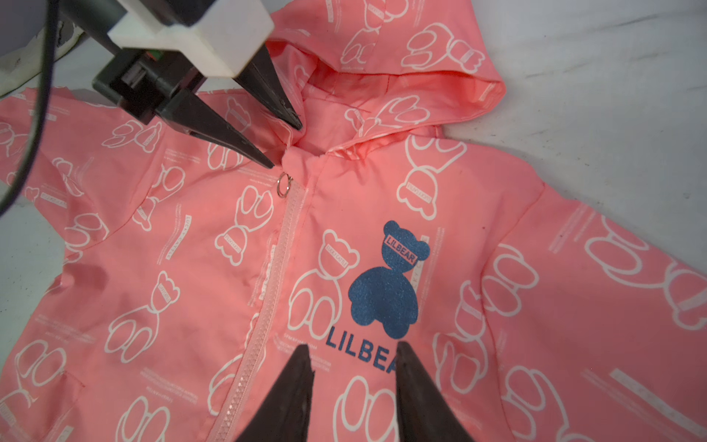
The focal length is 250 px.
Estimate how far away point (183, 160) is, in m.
0.252
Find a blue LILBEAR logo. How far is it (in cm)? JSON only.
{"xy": [387, 283], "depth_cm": 17.3}
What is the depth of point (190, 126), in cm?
17.1
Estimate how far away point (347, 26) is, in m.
0.231
